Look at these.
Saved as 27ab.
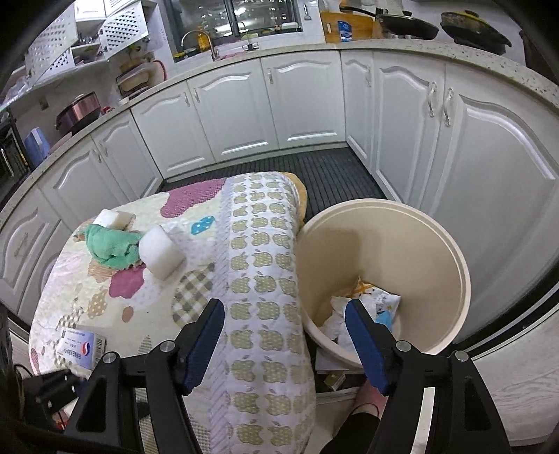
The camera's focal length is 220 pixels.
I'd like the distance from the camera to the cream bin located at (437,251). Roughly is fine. 284 mm
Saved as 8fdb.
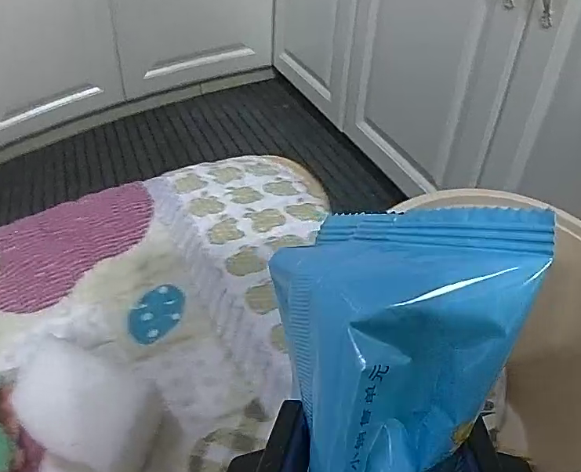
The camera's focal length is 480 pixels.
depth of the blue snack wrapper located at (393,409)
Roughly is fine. 86 mm
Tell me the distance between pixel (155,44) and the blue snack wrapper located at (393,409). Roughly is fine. 1387 mm
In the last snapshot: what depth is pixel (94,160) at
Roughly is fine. 1226 mm
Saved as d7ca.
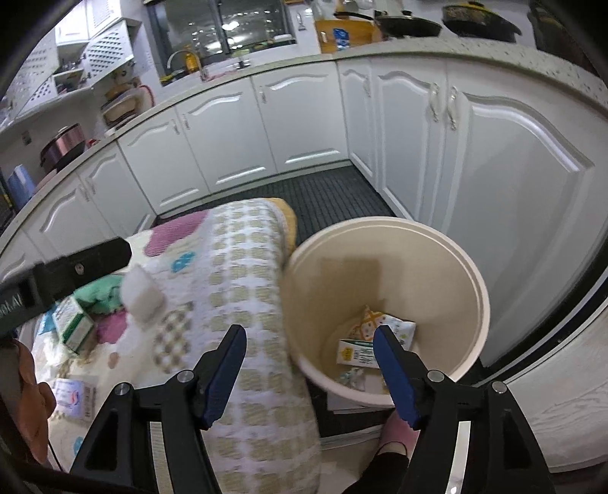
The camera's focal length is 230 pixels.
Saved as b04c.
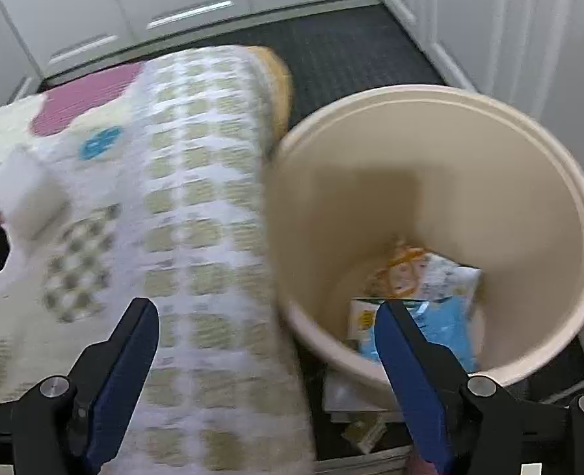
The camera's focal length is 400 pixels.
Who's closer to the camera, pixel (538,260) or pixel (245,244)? pixel (245,244)
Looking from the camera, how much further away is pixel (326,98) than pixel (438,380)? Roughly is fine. 954 mm
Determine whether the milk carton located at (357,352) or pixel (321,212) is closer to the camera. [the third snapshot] the milk carton located at (357,352)
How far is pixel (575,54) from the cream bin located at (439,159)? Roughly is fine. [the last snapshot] 303 mm
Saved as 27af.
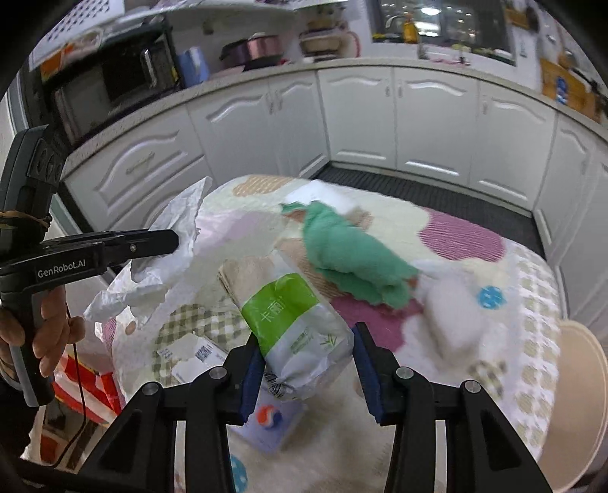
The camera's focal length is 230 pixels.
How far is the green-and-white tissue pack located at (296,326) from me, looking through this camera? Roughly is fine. 101 mm
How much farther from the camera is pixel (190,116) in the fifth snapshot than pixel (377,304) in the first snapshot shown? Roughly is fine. 155 mm
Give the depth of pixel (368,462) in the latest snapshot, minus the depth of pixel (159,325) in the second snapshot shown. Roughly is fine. -108 mm
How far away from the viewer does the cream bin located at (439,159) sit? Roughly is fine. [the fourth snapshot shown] 377 mm
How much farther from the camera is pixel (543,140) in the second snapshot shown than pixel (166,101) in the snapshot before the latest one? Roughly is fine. 346 mm
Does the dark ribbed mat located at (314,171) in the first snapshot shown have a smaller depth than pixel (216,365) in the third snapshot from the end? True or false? false
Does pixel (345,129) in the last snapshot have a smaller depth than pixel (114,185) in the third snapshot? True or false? false
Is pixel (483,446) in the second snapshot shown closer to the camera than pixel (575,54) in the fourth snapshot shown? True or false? true
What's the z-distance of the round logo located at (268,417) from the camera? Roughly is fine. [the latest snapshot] 133 mm
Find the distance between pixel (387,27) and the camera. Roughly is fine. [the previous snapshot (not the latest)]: 1195 mm
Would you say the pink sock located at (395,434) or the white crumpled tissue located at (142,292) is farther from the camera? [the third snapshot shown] the pink sock
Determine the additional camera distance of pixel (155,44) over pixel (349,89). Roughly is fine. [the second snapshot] 178 mm
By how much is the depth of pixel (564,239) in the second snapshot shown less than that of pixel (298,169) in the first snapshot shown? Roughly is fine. 866 mm
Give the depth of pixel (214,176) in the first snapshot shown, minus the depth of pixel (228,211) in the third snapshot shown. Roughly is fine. 1071 mm
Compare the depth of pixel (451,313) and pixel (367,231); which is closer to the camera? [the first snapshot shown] pixel (451,313)
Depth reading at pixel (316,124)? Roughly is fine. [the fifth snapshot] 1212 mm
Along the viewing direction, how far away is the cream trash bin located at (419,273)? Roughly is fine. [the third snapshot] 357 mm
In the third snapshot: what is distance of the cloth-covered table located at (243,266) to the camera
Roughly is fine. 224 mm
